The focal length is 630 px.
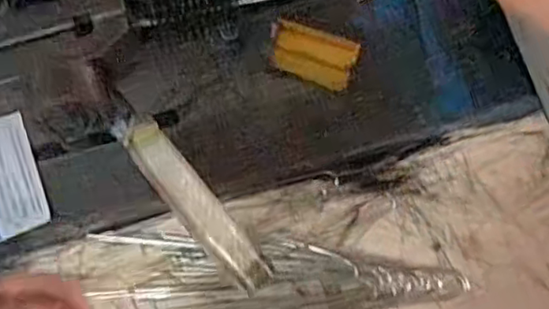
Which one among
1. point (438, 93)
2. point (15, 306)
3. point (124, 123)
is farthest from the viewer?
point (438, 93)

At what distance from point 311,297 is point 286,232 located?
1.69 inches

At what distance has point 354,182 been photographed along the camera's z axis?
1.325 ft

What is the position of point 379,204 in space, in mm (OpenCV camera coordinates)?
(67, 32, 401)

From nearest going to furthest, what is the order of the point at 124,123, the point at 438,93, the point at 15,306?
the point at 15,306, the point at 124,123, the point at 438,93

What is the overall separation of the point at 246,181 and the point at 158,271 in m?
0.079

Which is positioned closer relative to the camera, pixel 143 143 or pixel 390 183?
pixel 143 143

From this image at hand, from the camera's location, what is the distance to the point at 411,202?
40.0 cm

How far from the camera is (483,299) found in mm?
383

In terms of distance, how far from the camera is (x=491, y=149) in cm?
40.5

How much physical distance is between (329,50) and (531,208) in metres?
0.160

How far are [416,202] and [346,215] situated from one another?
4.5cm

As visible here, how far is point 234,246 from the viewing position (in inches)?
10.83

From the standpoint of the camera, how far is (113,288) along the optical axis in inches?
15.49

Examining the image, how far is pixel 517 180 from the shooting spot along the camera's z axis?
39.8 cm

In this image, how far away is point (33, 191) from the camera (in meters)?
0.372

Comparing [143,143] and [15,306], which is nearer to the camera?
[15,306]

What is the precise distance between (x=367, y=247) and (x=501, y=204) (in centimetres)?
8.8

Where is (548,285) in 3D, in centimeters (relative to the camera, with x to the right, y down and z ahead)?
(16.6, 7.9, 38.1)

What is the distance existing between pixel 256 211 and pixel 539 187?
0.586ft

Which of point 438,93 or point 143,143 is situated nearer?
point 143,143

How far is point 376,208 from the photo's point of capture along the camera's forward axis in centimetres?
40.1

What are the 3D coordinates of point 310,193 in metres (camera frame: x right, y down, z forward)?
(0.023, 0.025, 0.405)
